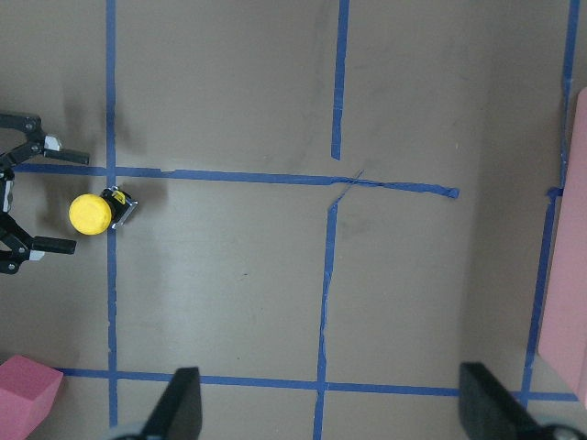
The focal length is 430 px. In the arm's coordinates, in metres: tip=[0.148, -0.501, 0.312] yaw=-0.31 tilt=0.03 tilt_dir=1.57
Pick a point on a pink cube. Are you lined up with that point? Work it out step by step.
Pink cube: pixel (29, 384)
Spot straight below the gripper: (311, 252)
Gap right in the image ≈ -0.312 m
Gap up in the image ≈ -0.135 m
Image right, in the arm's axes = (cos(yaw), sin(yaw)) = (cos(-0.31), sin(-0.31)) = (0.952, -0.305)
Image up, in the arm's axes = (-sin(yaw), cos(yaw)) = (0.305, 0.952)
Move = gap right × image right + gap up × image up = -0.312 × (0.952, -0.305) + (-0.135) × (0.305, 0.952) = (-0.338, -0.033) m
Goal = tip + move = (0.148, -0.501) + (-0.338, -0.033) = (-0.190, -0.534) m
Distance to move = √((-0.338)² + (-0.033)²) = 0.340 m
Lined up (within 0.02 m)? 0.340 ≥ 0.02, so no
